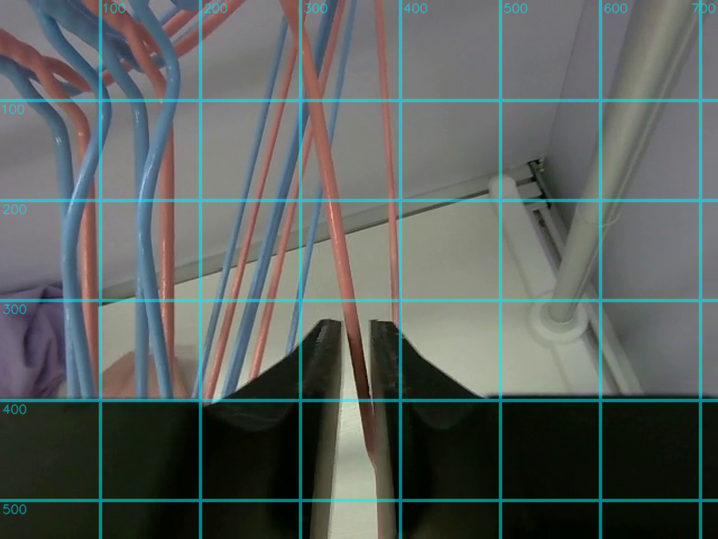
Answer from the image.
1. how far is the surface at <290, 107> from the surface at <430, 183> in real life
22.5 centimetres
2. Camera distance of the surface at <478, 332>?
49.7 centimetres
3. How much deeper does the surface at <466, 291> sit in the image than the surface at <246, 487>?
47.6 centimetres
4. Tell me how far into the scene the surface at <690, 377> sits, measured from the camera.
38.5 centimetres
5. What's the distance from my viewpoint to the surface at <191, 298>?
59.9 centimetres
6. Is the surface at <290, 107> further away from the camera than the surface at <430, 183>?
no
